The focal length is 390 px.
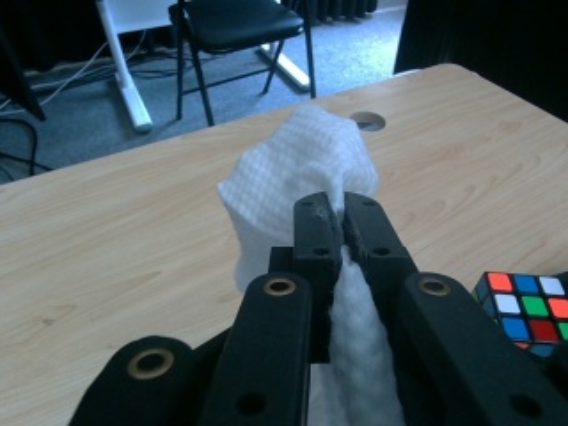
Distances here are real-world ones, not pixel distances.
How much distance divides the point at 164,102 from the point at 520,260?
5.334ft

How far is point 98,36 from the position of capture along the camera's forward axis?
1850 mm

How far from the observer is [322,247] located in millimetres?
83

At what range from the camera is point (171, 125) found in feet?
5.172

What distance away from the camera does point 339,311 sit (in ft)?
0.262

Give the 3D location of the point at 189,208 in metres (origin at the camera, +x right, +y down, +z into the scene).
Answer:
(-0.098, -0.005, 0.405)

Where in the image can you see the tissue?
(295, 169)

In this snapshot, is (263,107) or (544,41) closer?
(544,41)

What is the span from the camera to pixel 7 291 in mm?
336

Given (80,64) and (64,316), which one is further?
(80,64)

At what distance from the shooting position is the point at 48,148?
4.851 ft

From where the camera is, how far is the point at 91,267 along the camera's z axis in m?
0.354

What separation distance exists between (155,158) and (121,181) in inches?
1.96

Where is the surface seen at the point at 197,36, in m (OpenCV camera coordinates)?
(-0.253, -0.521, 1.144)

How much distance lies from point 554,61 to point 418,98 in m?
0.966

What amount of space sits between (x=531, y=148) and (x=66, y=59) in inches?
80.66

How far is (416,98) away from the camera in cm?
56.3

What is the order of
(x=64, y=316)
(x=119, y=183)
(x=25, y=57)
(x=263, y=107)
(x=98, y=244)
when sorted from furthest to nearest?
(x=25, y=57)
(x=263, y=107)
(x=119, y=183)
(x=98, y=244)
(x=64, y=316)
